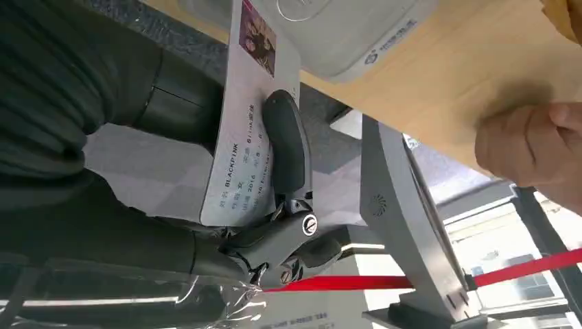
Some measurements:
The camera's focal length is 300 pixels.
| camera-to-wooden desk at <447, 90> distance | 0.3 m |
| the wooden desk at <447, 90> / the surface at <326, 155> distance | 1.6 m |
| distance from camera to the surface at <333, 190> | 2.3 m |
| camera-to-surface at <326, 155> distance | 1.8 m |
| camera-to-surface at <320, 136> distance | 1.7 m |
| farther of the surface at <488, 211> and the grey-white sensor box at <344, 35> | The surface at <488, 211> |
